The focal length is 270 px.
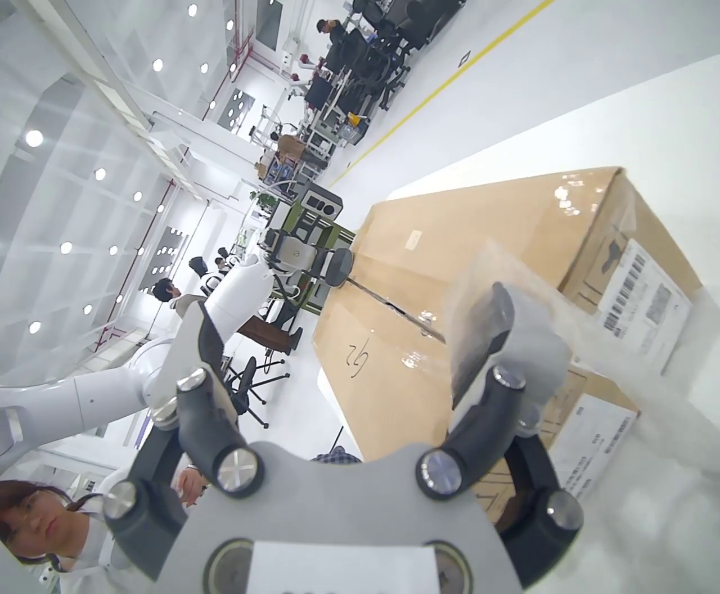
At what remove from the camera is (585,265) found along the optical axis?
12.6 centimetres

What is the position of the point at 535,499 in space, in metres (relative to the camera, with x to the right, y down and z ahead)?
(0.046, 0.053, 0.061)

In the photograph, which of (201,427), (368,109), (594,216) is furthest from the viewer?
(368,109)

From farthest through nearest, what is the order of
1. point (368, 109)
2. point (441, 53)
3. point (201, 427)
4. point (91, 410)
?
point (368, 109), point (441, 53), point (91, 410), point (201, 427)

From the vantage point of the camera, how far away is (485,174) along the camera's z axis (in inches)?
17.86

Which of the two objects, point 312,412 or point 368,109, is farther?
point 368,109

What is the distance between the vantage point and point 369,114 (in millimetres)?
4284

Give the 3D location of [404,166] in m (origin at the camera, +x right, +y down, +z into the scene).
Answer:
(0.500, -1.126, 2.523)

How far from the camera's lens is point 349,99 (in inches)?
158.95

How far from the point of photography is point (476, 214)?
20.0 centimetres

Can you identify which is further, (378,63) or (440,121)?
(378,63)

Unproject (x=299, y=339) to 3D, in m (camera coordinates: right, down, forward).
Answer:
(-0.579, 0.596, 2.940)

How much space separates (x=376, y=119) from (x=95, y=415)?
15.783ft

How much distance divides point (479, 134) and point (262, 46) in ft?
20.346

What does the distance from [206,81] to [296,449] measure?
721.0 centimetres

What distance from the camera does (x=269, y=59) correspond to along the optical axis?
554.7 centimetres

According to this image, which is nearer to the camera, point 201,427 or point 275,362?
point 201,427

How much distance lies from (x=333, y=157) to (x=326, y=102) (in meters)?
1.243

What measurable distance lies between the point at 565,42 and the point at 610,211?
2.016 m

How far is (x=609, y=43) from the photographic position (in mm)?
1030

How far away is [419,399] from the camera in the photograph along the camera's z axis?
184 millimetres

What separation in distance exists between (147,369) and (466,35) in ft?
12.047

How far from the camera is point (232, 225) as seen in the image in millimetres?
5857
